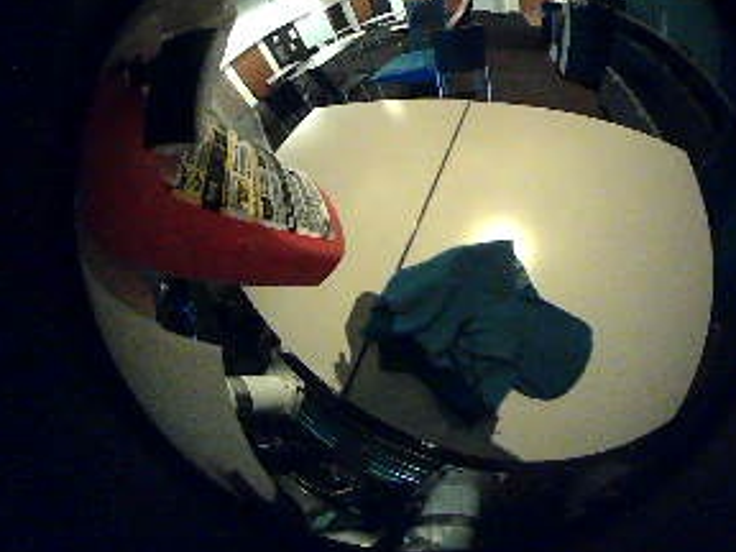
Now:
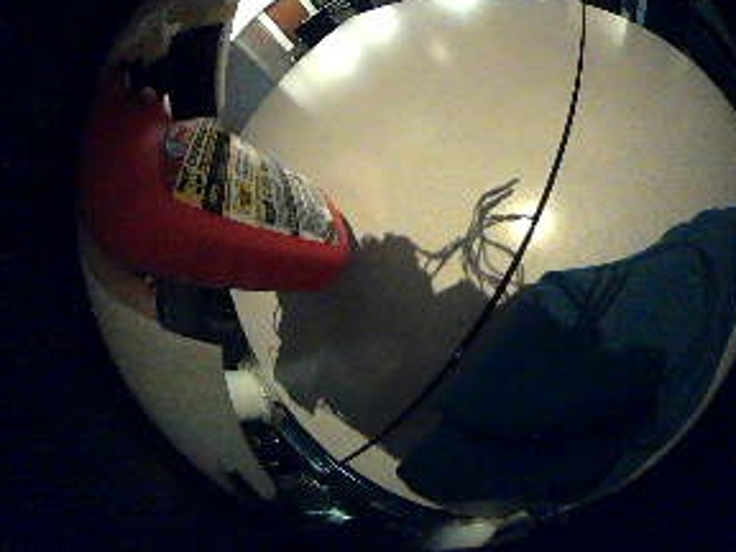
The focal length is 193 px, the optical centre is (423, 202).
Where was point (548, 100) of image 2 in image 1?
[415, 208]
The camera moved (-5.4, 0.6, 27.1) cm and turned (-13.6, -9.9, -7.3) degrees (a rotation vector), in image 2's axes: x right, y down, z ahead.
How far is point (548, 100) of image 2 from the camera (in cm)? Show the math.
Same point in image 1: (415, 208)
Lens distortion: too large to triangulate
Depth by eye: about 14.3 cm
